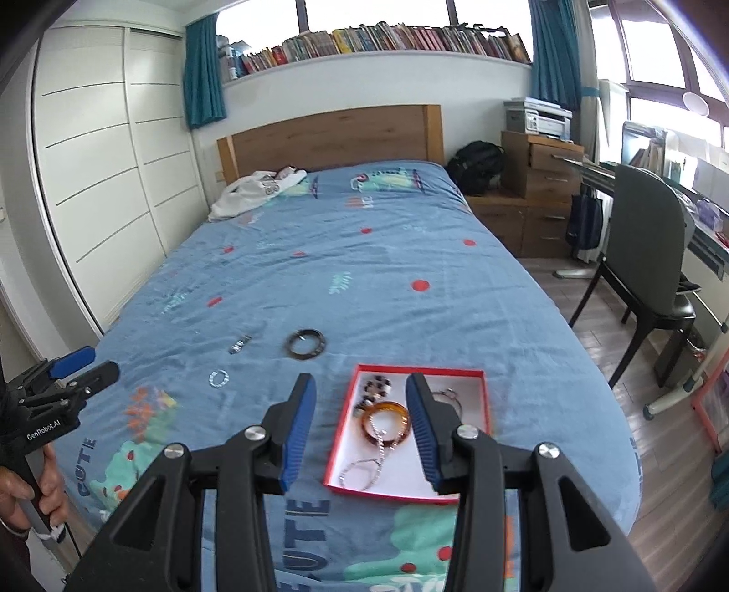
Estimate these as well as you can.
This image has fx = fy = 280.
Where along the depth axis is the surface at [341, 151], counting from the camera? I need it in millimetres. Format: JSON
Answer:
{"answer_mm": 1642}
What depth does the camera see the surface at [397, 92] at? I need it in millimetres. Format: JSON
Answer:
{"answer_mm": 1416}
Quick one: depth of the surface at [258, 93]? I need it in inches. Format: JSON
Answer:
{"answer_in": 56.1}
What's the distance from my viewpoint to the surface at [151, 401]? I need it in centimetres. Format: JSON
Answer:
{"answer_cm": 44.6}
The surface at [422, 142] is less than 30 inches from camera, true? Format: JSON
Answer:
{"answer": false}
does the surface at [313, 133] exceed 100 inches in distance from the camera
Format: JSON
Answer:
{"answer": false}
